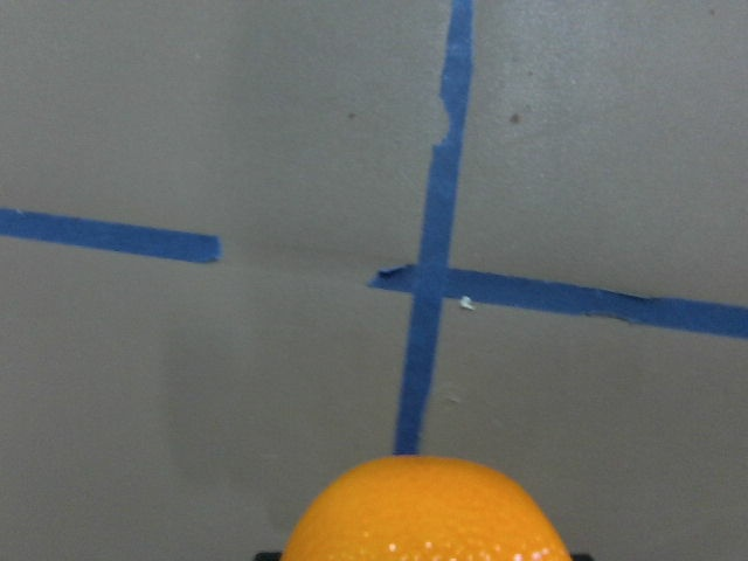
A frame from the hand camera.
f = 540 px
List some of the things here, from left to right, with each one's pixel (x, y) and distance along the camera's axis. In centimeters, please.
blue tape: [140, 240], 18.9 cm
blue tape: [430, 279], 17.8 cm
blue tape: [719, 319], 16.9 cm

